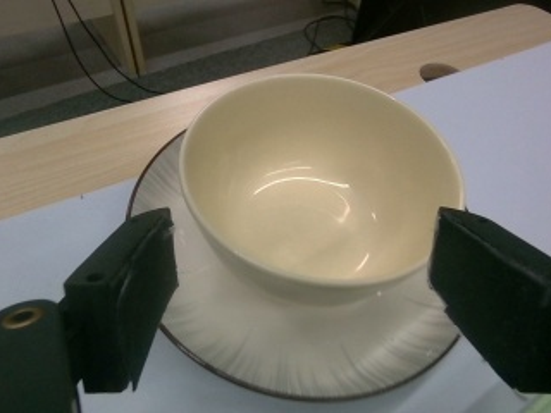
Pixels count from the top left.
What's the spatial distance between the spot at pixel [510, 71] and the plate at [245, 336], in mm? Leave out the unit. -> 348
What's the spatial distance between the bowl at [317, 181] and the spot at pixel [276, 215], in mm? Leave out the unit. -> 33
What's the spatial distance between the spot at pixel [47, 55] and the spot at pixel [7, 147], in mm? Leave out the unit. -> 1328
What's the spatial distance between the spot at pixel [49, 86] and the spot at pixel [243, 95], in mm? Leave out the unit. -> 1337
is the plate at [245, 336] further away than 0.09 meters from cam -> Yes
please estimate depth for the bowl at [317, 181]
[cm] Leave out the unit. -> 22.6
